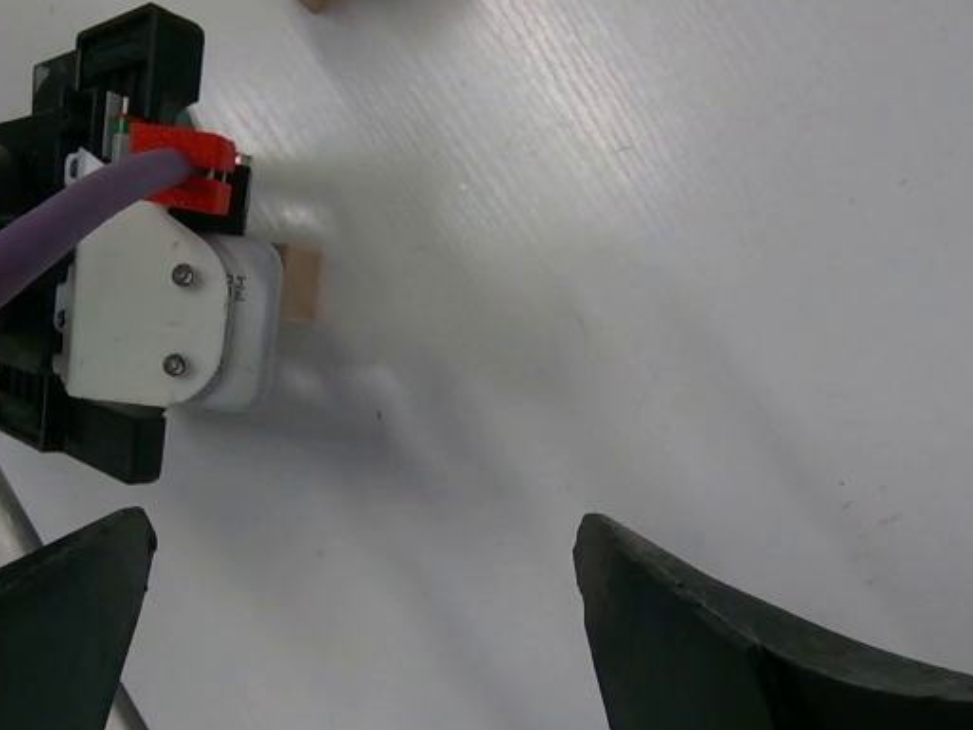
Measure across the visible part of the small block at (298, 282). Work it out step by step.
Real size ≈ 3.0 cm
Edge pixels: (298, 247), (298, 321)
Size in the image = 321 − 247 = 74 px
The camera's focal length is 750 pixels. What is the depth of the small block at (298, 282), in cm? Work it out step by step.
Distance = focal length × real size / size in the image = 750 × 3.0 / 74 = 30.4 cm
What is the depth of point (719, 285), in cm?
26.6
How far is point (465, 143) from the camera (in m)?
0.29
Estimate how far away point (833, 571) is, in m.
0.26
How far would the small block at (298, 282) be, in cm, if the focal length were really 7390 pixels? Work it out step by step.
Distance = focal length × real size / size in the image = 7390 × 3.0 / 74 = 299.6 cm
